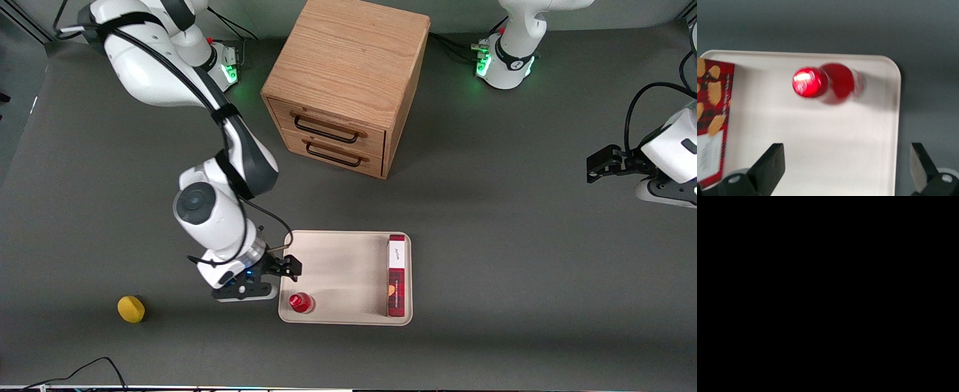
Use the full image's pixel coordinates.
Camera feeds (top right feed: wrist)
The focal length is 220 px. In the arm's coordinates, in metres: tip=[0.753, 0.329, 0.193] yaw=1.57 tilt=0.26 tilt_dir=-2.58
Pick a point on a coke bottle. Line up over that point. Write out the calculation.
Coke bottle: at (827, 82)
Where the gripper would land: (870, 116)
Error right in the image ≈ -0.024 m
Error up in the image ≈ 0.049 m
Image right, in the arm's axes = (cos(yaw), sin(yaw)) = (cos(1.57), sin(1.57)) = (0.001, 1.000)
Image up, in the arm's axes = (-sin(yaw), cos(yaw)) = (-1.000, 0.001)
Move = error right * image right + error up * image up = -0.024 * (0.001, 1.000) + 0.049 * (-1.000, 0.001) = (-0.049, -0.024) m
Goal = tip + move = (0.753, 0.329) + (-0.049, -0.024) = (0.704, 0.305) m
Distance to move = sqrt((-0.049)^2 + (-0.024)^2) = 0.055 m
Lined up before moving (within 0.02 m)? 0.055 >= 0.02, so no
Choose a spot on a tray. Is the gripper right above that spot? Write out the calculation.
Tray: at (817, 162)
Where the gripper would land: (870, 116)
Error right in the image ≈ -0.092 m
Error up in the image ≈ -0.077 m
Image right, in the arm's axes = (cos(yaw), sin(yaw)) = (cos(1.57), sin(1.57)) = (0.001, 1.000)
Image up, in the arm's axes = (-sin(yaw), cos(yaw)) = (-1.000, 0.001)
Move = error right * image right + error up * image up = -0.092 * (0.001, 1.000) + (-0.077) * (-1.000, 0.001) = (0.077, -0.092) m
Goal = tip + move = (0.753, 0.329) + (0.077, -0.092) = (0.830, 0.237) m
Distance to move = sqrt(0.077^2 + (-0.092)^2) = 0.120 m
Lined up (within 0.02 m)? 0.120 >= 0.02, so no
